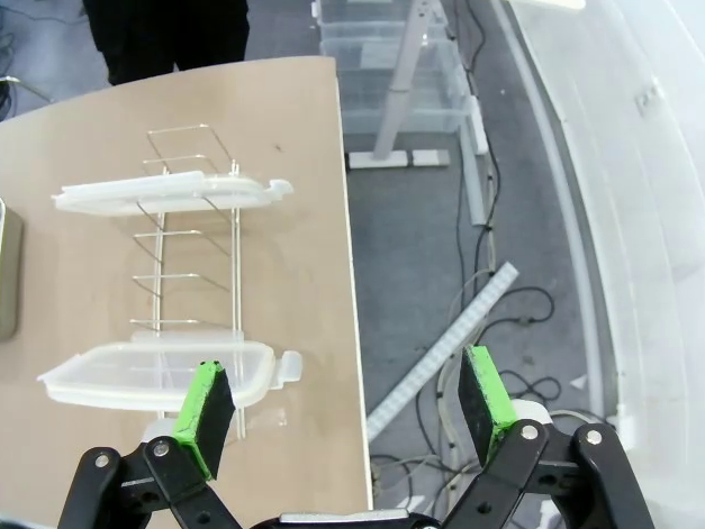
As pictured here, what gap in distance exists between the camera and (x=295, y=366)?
41.7cm

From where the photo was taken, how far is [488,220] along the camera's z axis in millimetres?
1593

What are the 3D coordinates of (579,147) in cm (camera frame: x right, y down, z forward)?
(90.9, -47.5, 142.3)

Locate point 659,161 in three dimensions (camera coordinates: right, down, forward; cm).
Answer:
(97.1, -33.5, 101.0)

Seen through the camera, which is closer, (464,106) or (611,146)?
(611,146)

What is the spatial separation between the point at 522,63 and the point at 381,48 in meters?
0.711

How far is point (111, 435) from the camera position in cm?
37.4

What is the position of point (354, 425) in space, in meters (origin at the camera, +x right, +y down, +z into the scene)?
(0.002, 0.169, 0.408)

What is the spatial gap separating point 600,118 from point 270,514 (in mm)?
1576

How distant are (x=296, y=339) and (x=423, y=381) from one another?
1.061 m

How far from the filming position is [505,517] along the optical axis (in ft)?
0.220

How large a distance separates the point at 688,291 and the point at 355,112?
1.370 m

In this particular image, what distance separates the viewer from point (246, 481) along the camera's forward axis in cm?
37.7

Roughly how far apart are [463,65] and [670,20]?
111.6 centimetres

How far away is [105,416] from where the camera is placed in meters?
0.379

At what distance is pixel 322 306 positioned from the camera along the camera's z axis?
0.439m

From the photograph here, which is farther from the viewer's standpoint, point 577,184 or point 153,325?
point 577,184

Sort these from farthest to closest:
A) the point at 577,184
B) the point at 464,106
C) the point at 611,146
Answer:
1. the point at 464,106
2. the point at 577,184
3. the point at 611,146

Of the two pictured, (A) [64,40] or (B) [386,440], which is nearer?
(B) [386,440]

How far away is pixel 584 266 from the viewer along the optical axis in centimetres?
147.1

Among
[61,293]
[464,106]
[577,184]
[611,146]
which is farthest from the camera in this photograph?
[464,106]

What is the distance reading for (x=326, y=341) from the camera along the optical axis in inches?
16.90

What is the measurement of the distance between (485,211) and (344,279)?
1.305 metres
